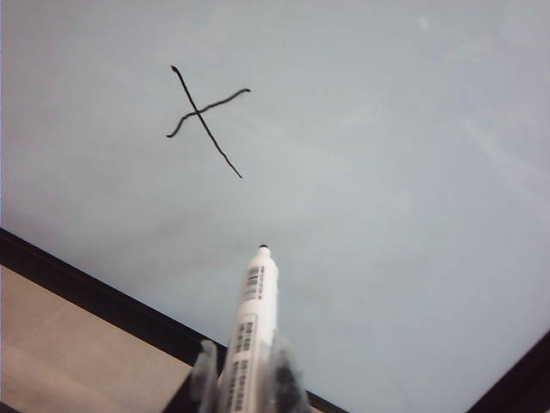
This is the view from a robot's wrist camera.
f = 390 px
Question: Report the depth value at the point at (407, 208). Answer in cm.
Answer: 29.0cm.

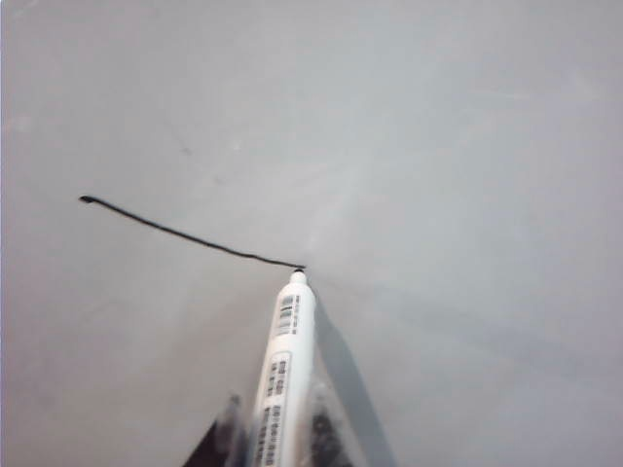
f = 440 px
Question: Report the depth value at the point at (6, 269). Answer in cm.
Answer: 18.5cm.

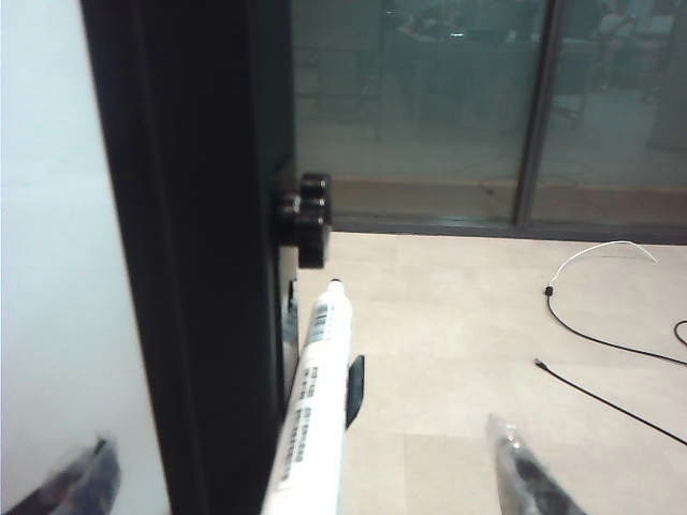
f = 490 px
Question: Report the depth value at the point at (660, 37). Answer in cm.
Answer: 186.6cm.

